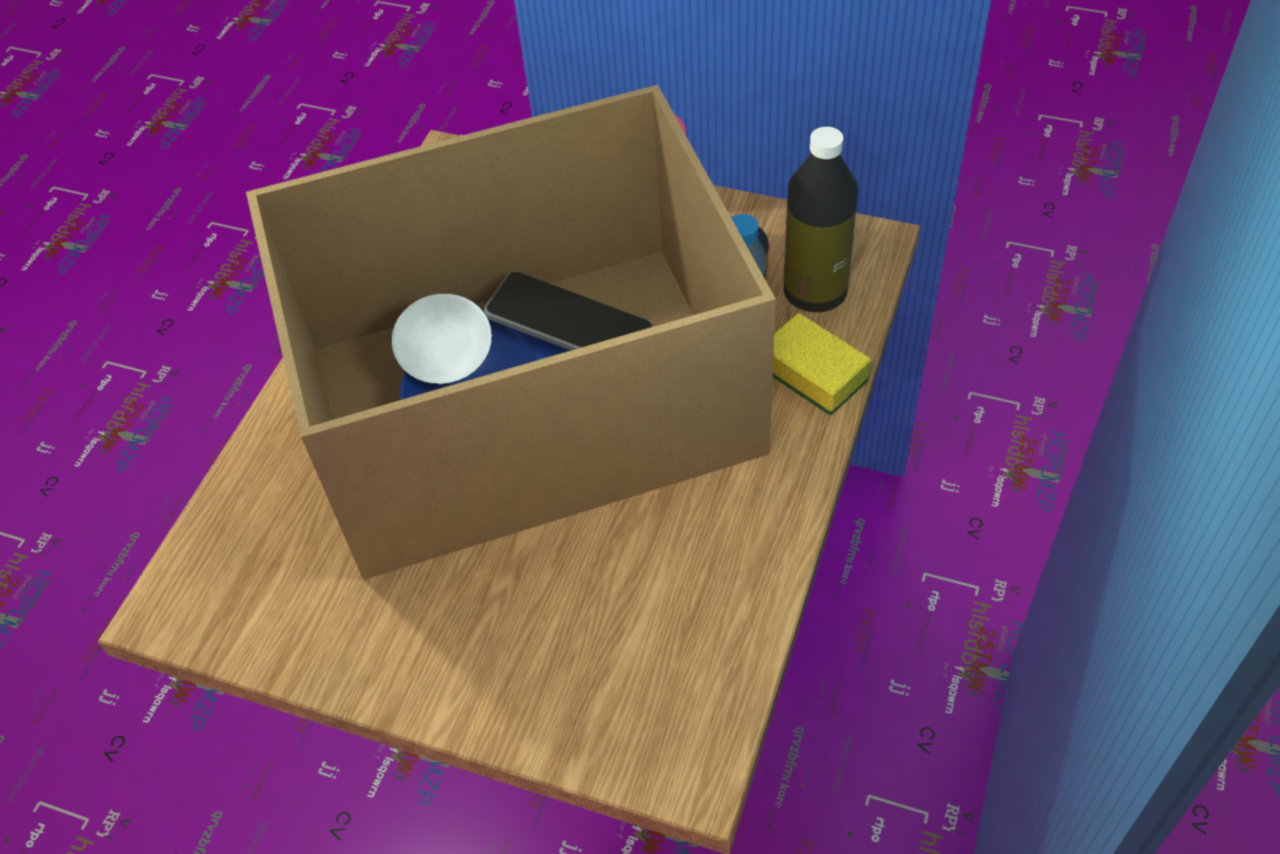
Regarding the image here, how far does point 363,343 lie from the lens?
1.381m

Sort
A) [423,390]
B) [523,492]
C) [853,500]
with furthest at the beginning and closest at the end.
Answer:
[853,500] > [423,390] > [523,492]

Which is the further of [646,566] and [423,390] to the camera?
[423,390]

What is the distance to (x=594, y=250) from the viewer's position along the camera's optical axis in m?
1.403

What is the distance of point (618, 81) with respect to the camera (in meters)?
1.809

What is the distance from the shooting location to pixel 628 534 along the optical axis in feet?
4.016

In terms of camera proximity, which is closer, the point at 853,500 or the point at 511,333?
the point at 511,333

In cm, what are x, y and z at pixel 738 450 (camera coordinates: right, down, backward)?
(9.3, 2.2, -124.8)

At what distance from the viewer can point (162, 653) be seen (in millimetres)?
1175

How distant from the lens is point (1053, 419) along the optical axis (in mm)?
2350

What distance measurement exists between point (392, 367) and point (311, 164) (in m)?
1.662

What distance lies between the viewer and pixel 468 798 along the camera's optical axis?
1.985 meters

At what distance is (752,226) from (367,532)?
1.502 ft

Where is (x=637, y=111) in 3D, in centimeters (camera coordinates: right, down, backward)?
(-0.2, -30.6, -127.8)

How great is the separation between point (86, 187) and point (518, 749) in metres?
2.226

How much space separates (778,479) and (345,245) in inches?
18.80

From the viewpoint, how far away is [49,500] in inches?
93.04
